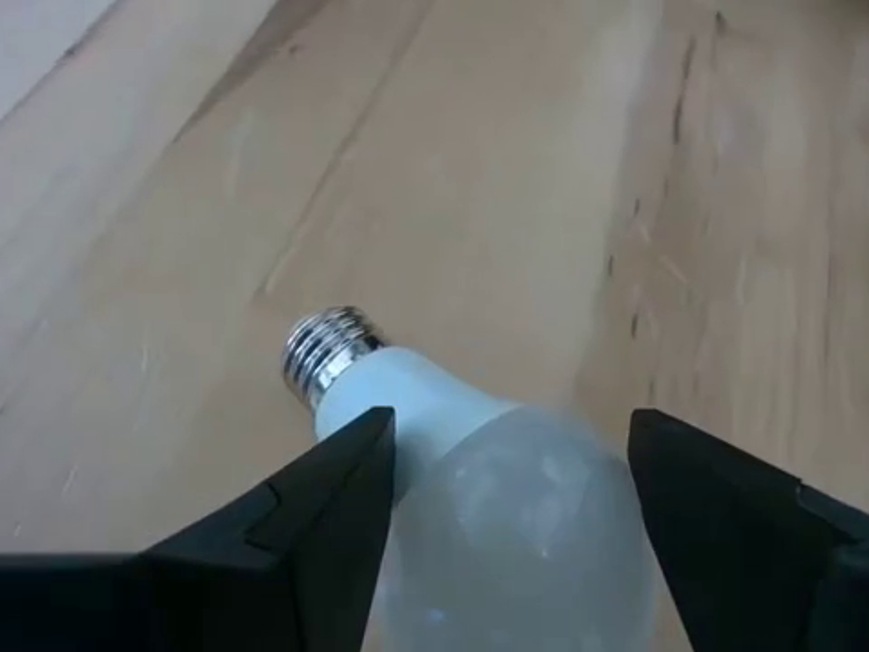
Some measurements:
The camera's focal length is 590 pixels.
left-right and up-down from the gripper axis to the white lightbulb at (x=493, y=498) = 5 mm to the left; 7 mm down
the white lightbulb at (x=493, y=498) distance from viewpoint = 103 mm
